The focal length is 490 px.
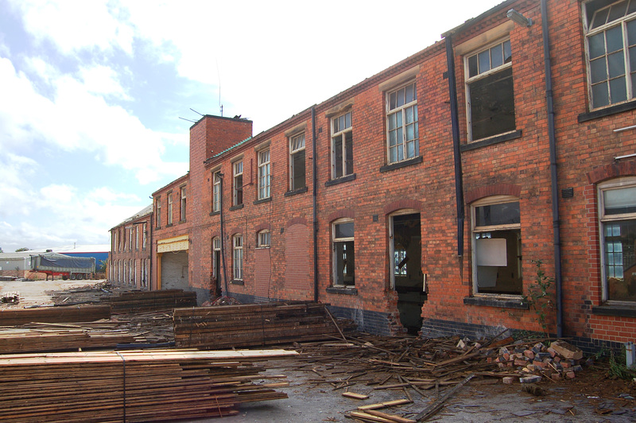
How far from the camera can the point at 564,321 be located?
802 cm

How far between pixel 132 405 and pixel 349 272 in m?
8.95

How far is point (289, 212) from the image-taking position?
53.5 ft

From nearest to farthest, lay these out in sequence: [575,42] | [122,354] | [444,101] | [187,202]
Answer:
[122,354] < [575,42] < [444,101] < [187,202]

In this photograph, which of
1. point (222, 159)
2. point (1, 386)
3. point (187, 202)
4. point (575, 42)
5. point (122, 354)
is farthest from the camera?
point (187, 202)

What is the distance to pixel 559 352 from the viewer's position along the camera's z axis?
24.5ft

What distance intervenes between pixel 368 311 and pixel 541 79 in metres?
6.73

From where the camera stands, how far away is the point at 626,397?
6035 millimetres

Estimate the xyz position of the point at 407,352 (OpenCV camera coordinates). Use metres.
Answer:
(1.71, 2.70, 9.30)

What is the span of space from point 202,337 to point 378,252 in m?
4.66

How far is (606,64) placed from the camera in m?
7.85

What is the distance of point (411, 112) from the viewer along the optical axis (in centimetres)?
1170

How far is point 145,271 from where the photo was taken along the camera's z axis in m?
34.0

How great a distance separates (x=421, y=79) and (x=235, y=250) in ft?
39.5

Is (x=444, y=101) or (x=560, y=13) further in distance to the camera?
(x=444, y=101)

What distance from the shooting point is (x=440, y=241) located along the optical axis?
1039 cm

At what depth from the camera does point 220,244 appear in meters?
21.8

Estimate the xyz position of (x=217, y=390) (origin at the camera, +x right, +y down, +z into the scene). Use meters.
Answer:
(-1.24, 2.22, 6.02)

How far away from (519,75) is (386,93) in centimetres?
397

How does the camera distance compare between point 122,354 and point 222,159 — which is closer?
point 122,354

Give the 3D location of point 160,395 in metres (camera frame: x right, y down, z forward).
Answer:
(-1.85, 2.15, 5.70)

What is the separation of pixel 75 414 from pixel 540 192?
770cm

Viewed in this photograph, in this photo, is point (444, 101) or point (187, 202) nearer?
point (444, 101)
